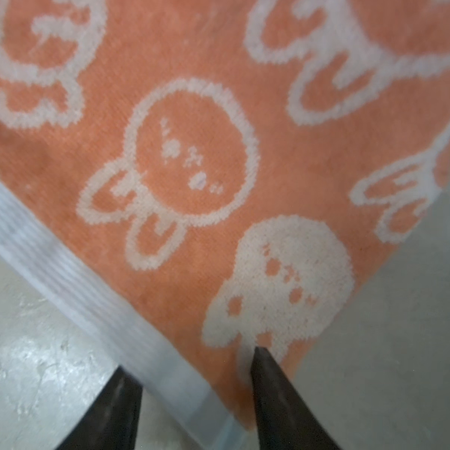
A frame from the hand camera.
| required lateral move for the orange towel at (226, 144) | right |
| up/down move to align with the orange towel at (226, 144) (tool frame) (cm; count down as positive) | -6.9 |
| forward end effector travel left to the orange towel at (226, 144) (cm) | 3.7 |
